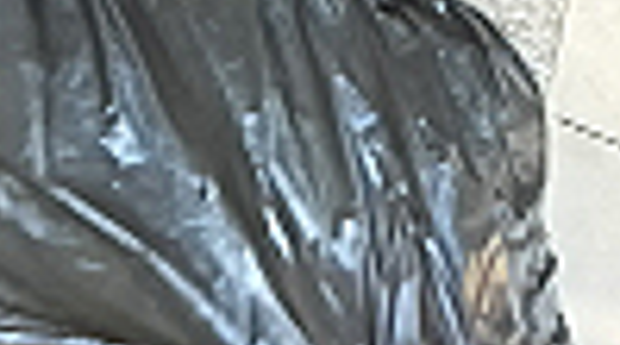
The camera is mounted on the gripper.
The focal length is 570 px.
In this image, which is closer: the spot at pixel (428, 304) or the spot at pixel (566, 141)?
The spot at pixel (428, 304)
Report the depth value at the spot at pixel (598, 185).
Approx. 121.4 centimetres
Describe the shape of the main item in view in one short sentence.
It has an irregular, bulging shape with many folds and creases.
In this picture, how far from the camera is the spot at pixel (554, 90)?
Approx. 117.7 centimetres
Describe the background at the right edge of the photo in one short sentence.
It is a pale, off-white surface with a thin dark line across part of it.
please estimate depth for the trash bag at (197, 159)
Approx. 14.4 centimetres
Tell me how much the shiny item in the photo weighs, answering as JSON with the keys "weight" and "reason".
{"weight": null, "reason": "The weight can't be told from a photo."}
